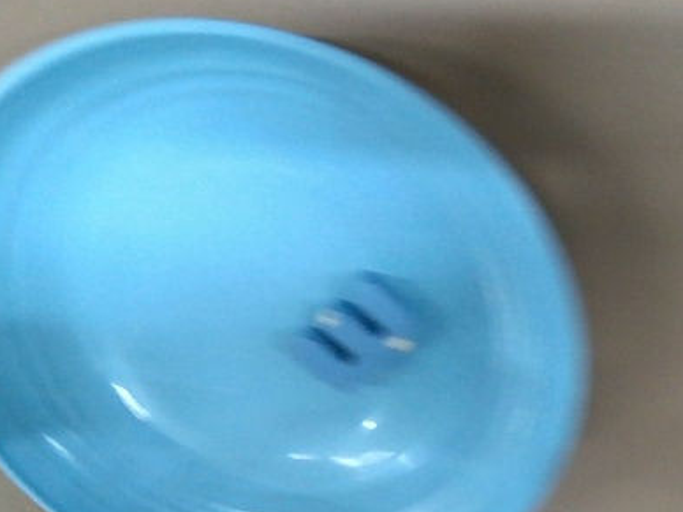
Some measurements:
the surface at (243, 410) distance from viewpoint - 22.8 centimetres.
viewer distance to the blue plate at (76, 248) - 21.5 centimetres.
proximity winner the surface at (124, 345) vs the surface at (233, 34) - The surface at (233, 34).
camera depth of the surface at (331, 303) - 20.7 centimetres.
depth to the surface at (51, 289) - 22.0 centimetres.
